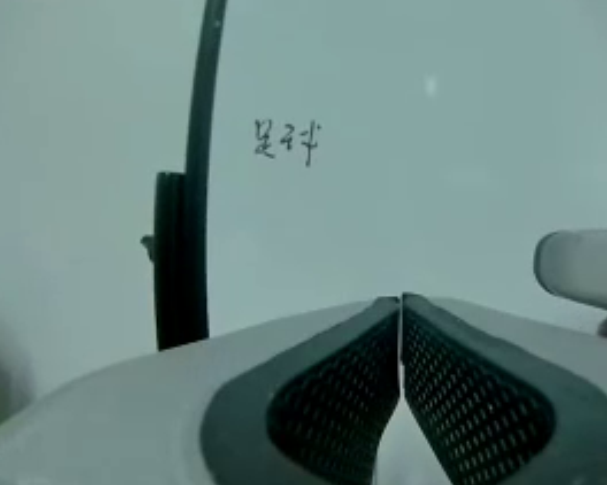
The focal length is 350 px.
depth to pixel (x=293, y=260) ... 230 mm
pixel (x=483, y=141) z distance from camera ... 180 mm
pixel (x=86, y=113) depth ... 755 mm
